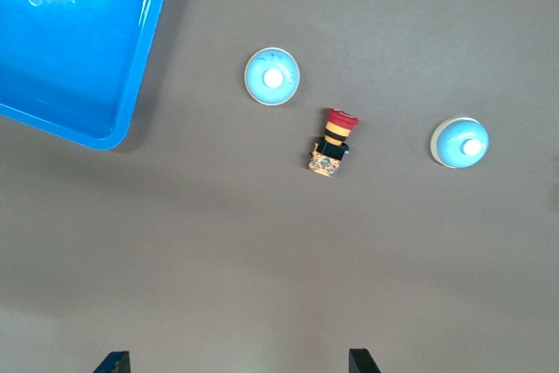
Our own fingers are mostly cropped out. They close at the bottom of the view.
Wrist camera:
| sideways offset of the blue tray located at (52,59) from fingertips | 231 mm to the left |
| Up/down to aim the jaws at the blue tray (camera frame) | Up |
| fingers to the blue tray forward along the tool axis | 290 mm |
